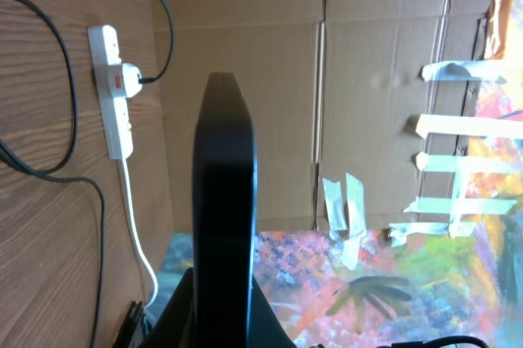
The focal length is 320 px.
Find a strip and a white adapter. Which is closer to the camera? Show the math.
Strip: at (434, 205), depth ≈ 95.1 cm
White adapter: at (117, 74), depth ≈ 47.1 cm
Depths: 47.1 < 95.1
Answer: white adapter
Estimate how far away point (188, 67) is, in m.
0.869
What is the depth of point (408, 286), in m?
1.049
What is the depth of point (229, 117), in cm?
6.1
